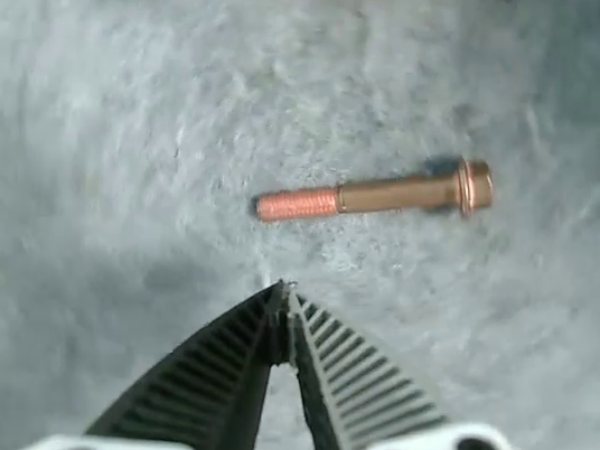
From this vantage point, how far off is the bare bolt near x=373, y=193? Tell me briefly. Roughly 163 millimeters.
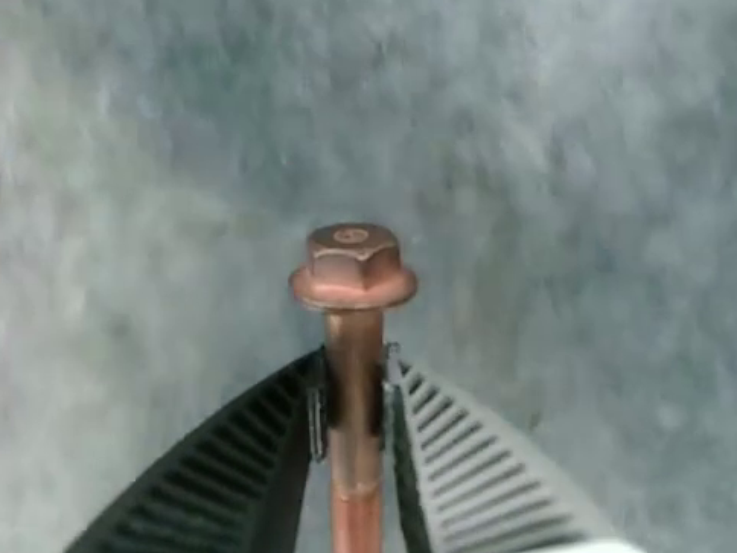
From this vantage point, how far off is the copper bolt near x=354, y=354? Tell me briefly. Roughly 116 millimeters.
